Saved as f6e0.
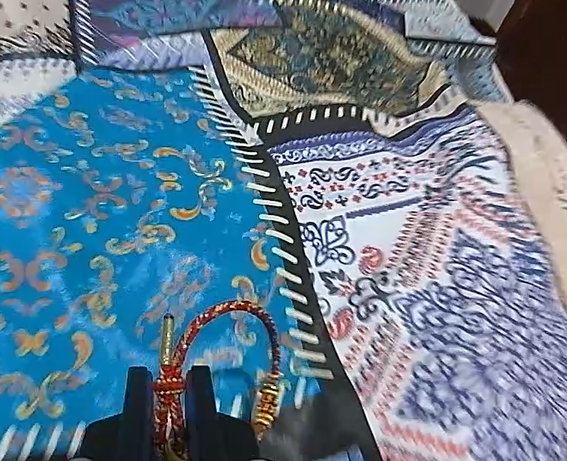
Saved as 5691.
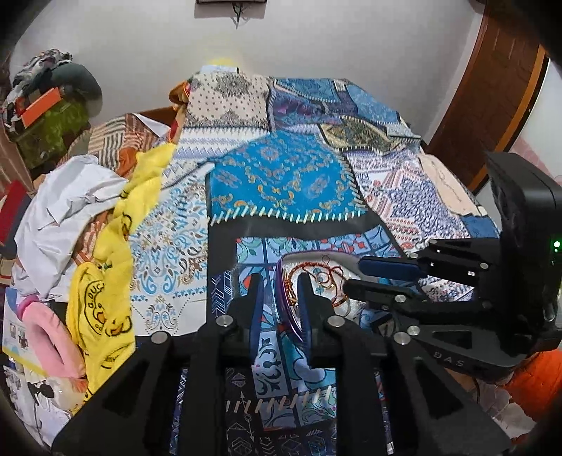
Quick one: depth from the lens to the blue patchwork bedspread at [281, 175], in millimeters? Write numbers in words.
three hundred eleven millimetres

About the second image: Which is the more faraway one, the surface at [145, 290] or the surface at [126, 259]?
the surface at [126, 259]

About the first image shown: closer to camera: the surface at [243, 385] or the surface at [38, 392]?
the surface at [38, 392]

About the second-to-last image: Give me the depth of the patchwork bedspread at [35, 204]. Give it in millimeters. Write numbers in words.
one hundred ninety-nine millimetres

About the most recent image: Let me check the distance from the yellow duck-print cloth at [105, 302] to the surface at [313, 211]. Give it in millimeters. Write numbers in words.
three hundred eighty-six millimetres

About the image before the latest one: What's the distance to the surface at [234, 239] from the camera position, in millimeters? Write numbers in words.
two hundred twenty-four millimetres

